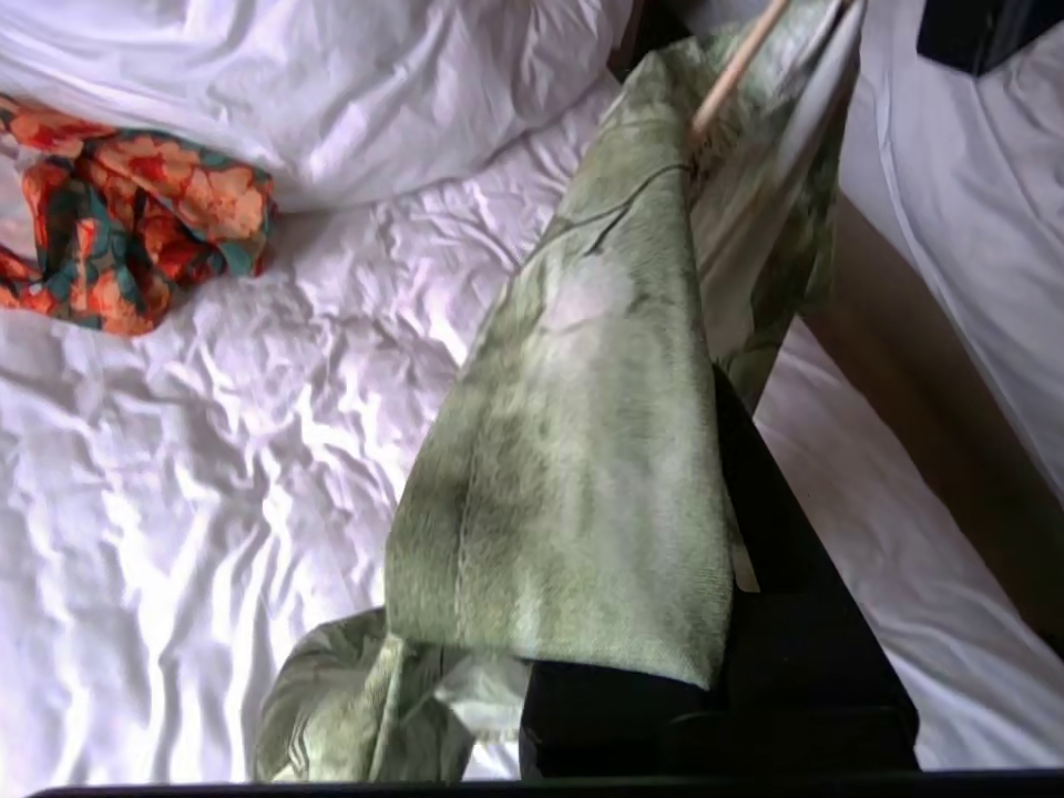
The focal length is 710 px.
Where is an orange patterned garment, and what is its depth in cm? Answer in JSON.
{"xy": [144, 208], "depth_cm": 74.9}
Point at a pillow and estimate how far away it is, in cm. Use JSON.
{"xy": [366, 95], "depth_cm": 84.5}
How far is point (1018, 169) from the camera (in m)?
1.17
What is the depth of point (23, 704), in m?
0.57
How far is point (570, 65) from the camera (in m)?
1.04
